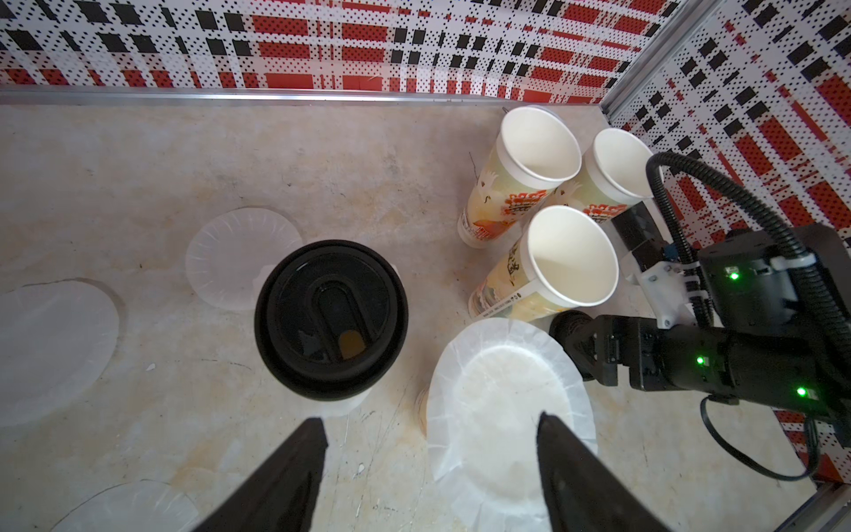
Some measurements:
Given that the round paper near column 502, row 400 won't move, must the lidded cup near column 331, row 317 go left or right to reach it? Right.
Will moving the gripper forward by 5 cm overshoot the round paper near column 502, row 400 at the fingertips? (yes/no) No.
Does the gripper overshoot the lidded cup near column 331, row 317 with its fingertips when it advances 10 cm in its pointing direction? (yes/no) Yes.
If the robot picked up the round paper near column 502, row 400 and carried it over to the lidded cup near column 331, row 317, would it move up or down in the image? Up.
